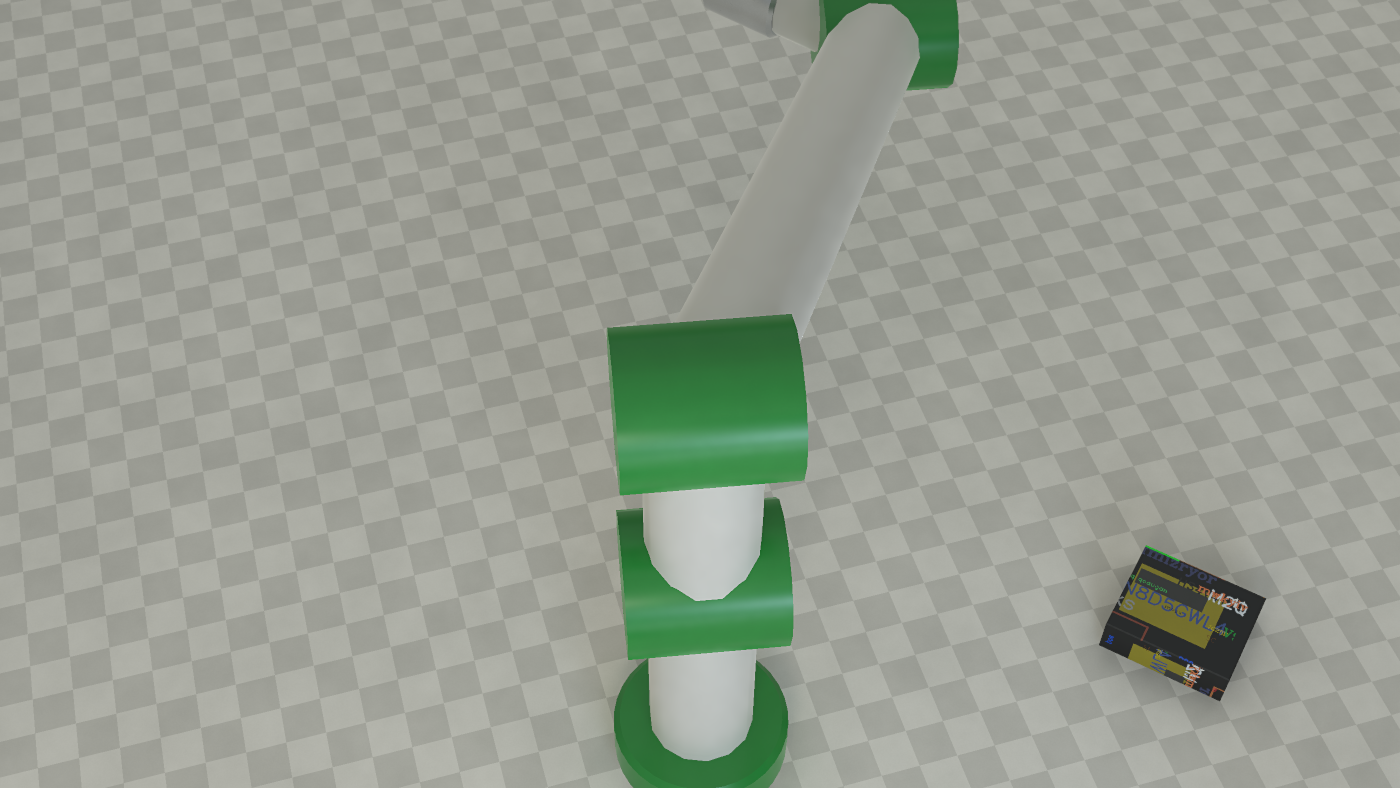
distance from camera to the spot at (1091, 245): 1.45 m.
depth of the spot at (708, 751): 1.12 m.
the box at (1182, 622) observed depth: 1.20 m.
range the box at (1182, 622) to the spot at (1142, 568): 0.05 m.
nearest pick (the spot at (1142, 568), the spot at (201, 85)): The spot at (1142, 568).
